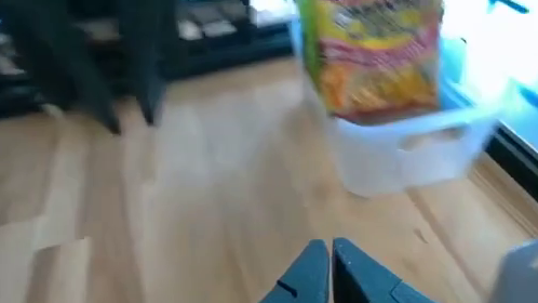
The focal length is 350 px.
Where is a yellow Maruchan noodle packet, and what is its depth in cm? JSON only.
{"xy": [376, 29], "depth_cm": 32.8}
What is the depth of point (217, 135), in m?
0.376
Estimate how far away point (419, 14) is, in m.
0.323
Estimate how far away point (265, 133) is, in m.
0.374
